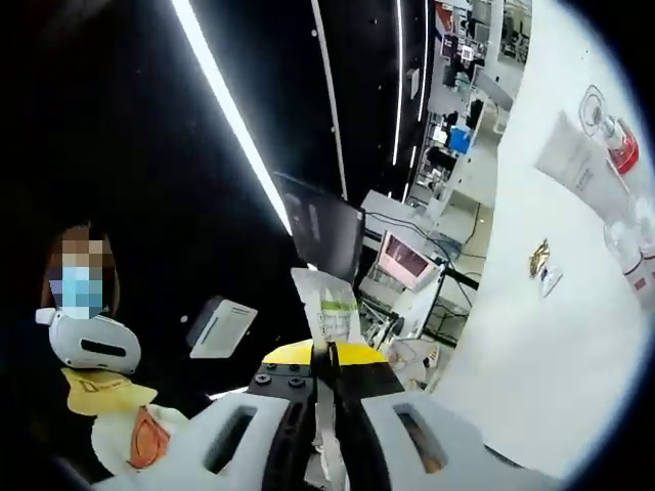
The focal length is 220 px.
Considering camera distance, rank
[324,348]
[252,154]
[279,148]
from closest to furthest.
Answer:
[324,348], [252,154], [279,148]

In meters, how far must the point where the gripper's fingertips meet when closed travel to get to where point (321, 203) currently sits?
0.609

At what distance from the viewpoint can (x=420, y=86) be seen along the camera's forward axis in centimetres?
417.1

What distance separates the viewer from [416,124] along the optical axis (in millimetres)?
5096

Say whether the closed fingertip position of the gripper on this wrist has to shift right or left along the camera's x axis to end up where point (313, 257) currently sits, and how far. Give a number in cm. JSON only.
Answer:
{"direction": "left", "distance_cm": 6.7}

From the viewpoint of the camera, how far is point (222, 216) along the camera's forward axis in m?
2.276

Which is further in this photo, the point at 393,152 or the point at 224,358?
the point at 393,152

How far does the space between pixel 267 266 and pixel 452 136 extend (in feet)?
10.739

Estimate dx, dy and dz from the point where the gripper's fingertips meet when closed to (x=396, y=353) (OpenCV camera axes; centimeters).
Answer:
(59.8, 85.4, 147.7)

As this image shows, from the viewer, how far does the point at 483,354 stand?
32.5 cm

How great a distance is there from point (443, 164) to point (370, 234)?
401.6 centimetres

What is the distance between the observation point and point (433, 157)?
391.2 centimetres

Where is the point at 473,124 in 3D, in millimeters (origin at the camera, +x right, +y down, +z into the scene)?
(1762, -1449, 1808)

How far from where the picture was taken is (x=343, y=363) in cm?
8.3

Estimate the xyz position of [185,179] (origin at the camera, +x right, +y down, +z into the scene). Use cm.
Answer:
(-135.2, -65.1, 172.3)

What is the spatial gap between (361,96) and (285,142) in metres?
1.838

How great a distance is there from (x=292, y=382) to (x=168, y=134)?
7.086 feet

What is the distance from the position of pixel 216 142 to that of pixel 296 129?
110.5cm

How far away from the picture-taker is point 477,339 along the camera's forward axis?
1.284 feet

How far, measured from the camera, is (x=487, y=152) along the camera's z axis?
1834mm

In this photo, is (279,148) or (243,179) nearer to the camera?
(243,179)

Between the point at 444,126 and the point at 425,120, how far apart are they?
643 millimetres

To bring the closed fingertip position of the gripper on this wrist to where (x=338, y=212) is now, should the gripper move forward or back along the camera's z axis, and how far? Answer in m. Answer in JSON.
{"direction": "forward", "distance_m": 0.557}

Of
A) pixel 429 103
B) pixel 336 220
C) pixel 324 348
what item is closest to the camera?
pixel 324 348

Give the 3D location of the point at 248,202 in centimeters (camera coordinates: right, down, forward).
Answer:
(-92.5, -53.7, 247.2)

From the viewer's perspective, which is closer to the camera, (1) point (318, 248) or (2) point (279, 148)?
(1) point (318, 248)

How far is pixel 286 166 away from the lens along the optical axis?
270.9 centimetres
